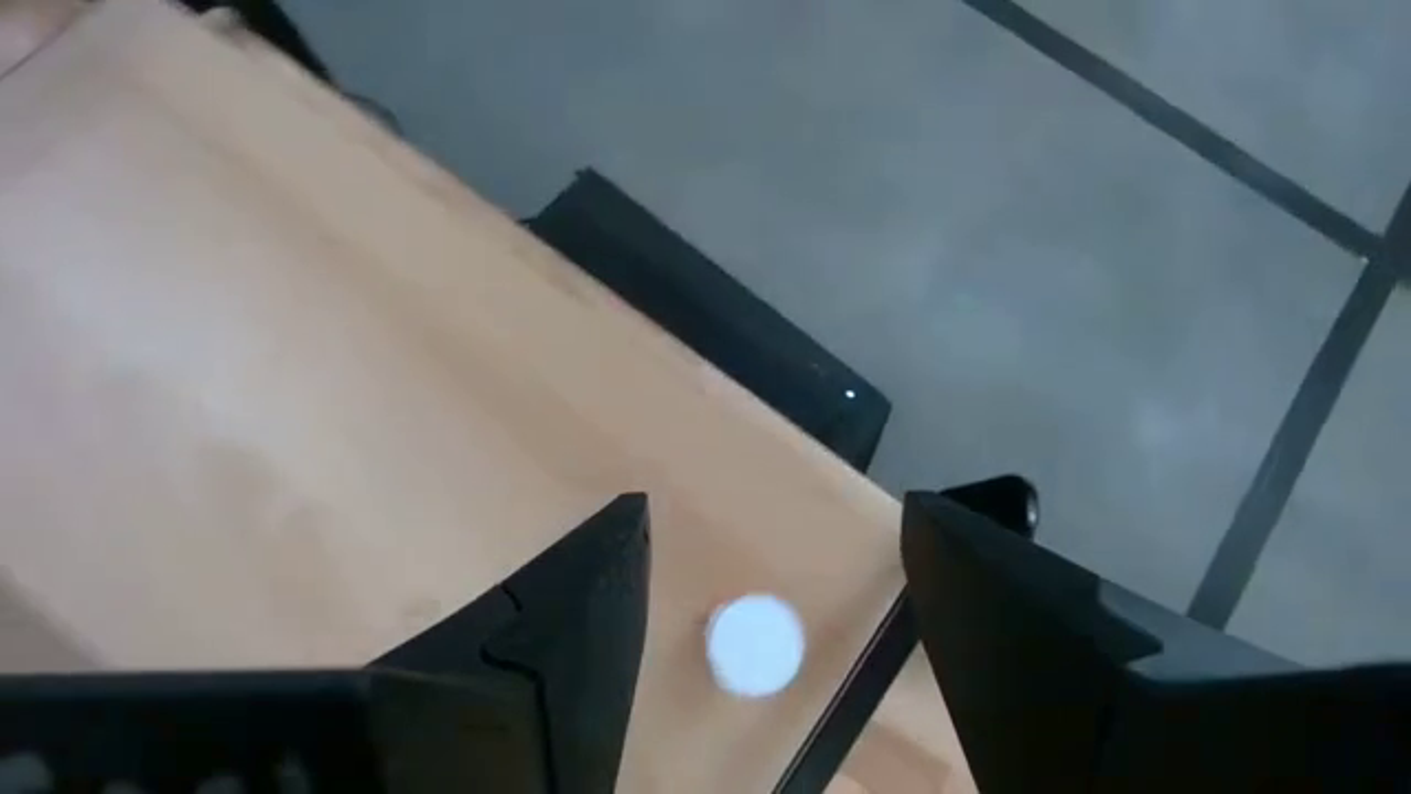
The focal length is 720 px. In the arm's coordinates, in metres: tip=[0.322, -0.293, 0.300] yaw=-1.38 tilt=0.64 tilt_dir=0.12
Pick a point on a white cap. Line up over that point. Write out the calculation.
White cap: at (757, 627)
Where the gripper would land: (726, 565)
Offset right in the image ≈ 0.005 m
Offset up in the image ≈ -0.019 m
Image right, in the arm's axes = (cos(yaw), sin(yaw)) = (cos(-1.38), sin(-1.38)) = (0.190, -0.982)
Image up, in the arm's axes = (-sin(yaw), cos(yaw)) = (0.982, 0.190)
Move = offset right × image right + offset up × image up = 0.005 × (0.190, -0.982) + (-0.019) × (0.982, 0.190) = (-0.018, -0.009) m
New position = tip + move = (0.322, -0.293) + (-0.018, -0.009) = (0.304, -0.302) m
Distance to move = √((-0.018)² + (-0.009)²) = 0.02012 m
Lined up before moving (within 0.02 m)? 0.02012 ≥ 0.02, so no
